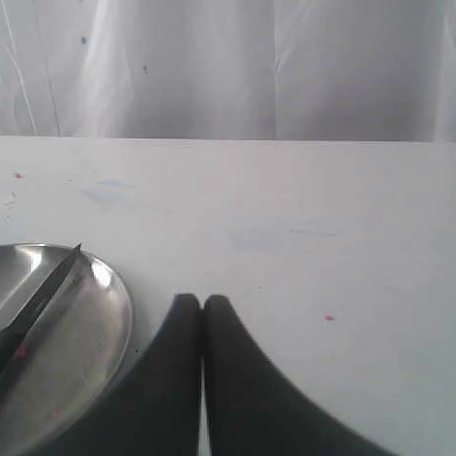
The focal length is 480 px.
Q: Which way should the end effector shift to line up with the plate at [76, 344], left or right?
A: Left
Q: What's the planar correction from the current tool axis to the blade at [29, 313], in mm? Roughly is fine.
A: 134mm left and 148mm down
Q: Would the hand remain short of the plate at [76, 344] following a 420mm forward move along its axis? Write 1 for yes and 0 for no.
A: 0
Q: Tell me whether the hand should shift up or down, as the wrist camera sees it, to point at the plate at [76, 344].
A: Down
